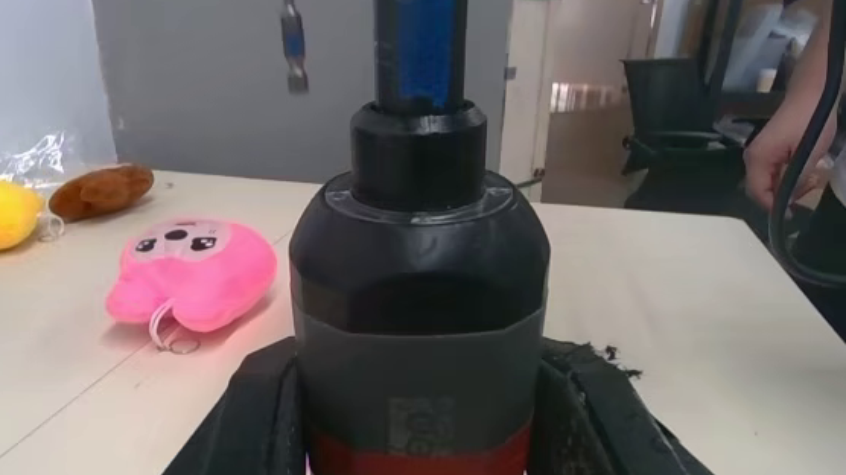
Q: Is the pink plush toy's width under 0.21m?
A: yes
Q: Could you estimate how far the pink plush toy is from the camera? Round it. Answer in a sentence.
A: The pink plush toy is at a depth of 0.33m.
